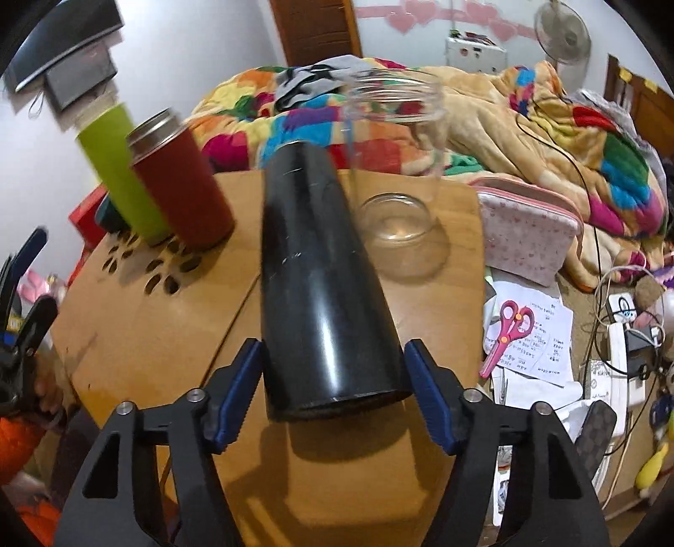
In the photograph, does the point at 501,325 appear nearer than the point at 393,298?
No

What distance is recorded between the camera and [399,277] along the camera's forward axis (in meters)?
0.173

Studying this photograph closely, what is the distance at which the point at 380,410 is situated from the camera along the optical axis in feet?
0.414

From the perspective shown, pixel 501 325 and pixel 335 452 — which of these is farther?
pixel 501 325

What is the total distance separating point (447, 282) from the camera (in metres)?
0.164

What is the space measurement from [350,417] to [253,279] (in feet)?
0.399

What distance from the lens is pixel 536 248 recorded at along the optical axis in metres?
0.284

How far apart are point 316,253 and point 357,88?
10.4 centimetres

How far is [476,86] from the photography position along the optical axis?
1.805 ft

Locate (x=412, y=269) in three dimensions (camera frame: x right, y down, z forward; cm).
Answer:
(5.7, -0.7, 17.5)

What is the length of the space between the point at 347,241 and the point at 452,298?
8.3 centimetres

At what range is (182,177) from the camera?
164 millimetres

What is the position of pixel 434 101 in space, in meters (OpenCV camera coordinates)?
(0.058, -0.100, 0.113)

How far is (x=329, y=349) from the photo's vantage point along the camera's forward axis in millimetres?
94

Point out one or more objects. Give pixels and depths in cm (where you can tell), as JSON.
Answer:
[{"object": "black cup", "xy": [320, 295], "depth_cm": 10.6}, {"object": "clear glass cup", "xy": [396, 168]}, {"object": "colourful quilt", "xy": [527, 126], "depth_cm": 39.8}, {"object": "pink pouch", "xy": [531, 236], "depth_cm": 27.7}, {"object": "round wooden table", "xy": [139, 320], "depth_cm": 18.9}]

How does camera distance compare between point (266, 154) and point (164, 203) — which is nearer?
point (164, 203)

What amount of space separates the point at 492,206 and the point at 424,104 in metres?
0.236

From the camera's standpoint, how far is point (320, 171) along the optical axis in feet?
0.522
